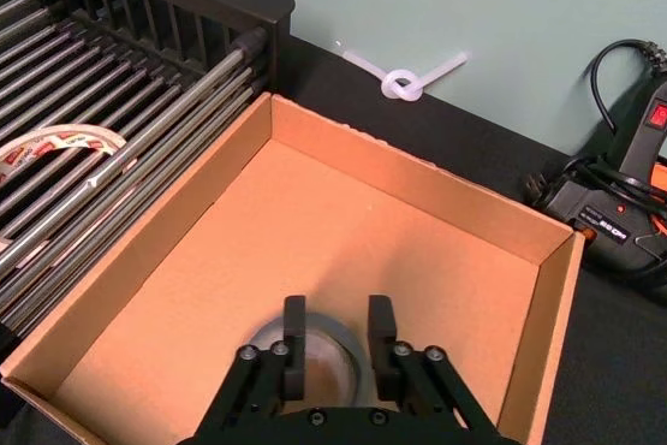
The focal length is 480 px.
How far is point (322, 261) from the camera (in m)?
0.27
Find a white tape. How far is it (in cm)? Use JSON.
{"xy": [18, 153], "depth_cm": 27.9}
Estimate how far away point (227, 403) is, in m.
0.14
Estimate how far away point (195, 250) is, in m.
0.27
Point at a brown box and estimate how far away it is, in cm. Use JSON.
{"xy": [298, 205], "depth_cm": 29.2}
